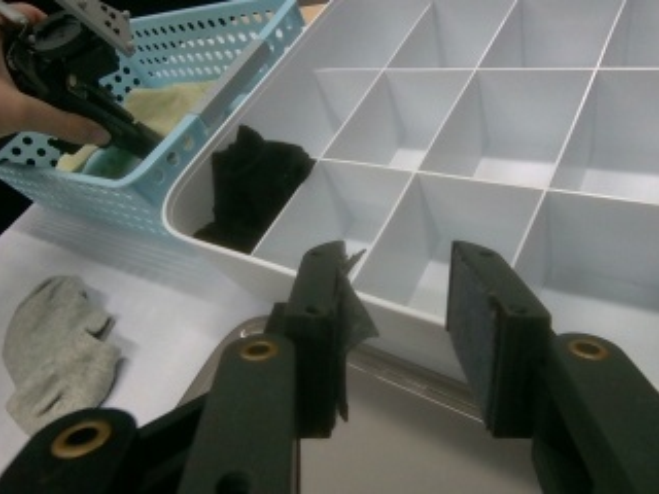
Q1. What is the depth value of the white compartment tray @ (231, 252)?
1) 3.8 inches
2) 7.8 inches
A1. 2) 7.8 inches

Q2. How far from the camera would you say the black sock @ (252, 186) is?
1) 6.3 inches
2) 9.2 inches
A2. 2) 9.2 inches

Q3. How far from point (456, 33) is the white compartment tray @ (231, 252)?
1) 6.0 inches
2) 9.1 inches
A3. 2) 9.1 inches

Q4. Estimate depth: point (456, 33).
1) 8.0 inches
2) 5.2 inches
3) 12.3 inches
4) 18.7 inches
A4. 3) 12.3 inches

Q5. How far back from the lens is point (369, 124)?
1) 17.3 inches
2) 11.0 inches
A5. 2) 11.0 inches

